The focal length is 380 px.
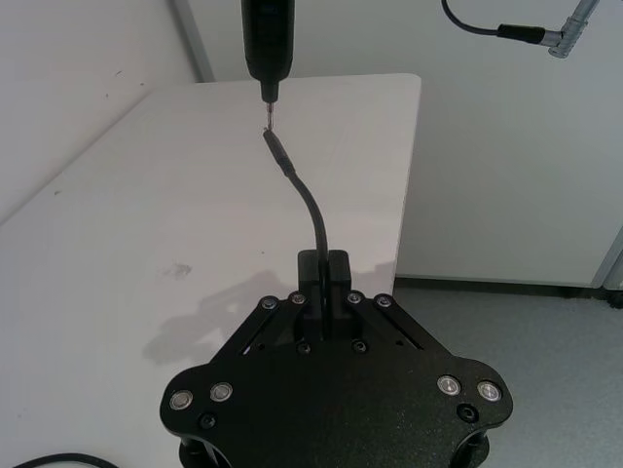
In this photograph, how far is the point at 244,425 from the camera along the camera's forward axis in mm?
95

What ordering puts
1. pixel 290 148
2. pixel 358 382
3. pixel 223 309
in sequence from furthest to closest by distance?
1. pixel 290 148
2. pixel 223 309
3. pixel 358 382

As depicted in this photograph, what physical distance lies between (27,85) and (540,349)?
130.7cm

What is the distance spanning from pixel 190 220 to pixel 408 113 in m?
0.344

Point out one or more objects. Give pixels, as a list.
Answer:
- cable (313, 209)

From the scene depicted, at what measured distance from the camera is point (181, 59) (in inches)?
33.79

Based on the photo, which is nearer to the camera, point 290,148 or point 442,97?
point 290,148

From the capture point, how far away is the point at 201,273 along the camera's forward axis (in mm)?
377

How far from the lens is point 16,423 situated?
28.6cm

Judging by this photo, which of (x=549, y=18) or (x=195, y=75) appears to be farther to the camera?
(x=195, y=75)

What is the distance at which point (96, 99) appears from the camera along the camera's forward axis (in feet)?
2.104

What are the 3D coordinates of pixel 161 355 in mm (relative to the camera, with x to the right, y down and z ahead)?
(-123, 98, 313)

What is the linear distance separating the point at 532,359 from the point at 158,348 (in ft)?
3.585

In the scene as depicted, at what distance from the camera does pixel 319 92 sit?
0.652 m

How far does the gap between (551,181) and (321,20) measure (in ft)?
2.118

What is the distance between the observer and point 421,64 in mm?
772

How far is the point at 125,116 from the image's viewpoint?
691 mm

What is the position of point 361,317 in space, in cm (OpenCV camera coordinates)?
(1.9, 3.0, 14.3)
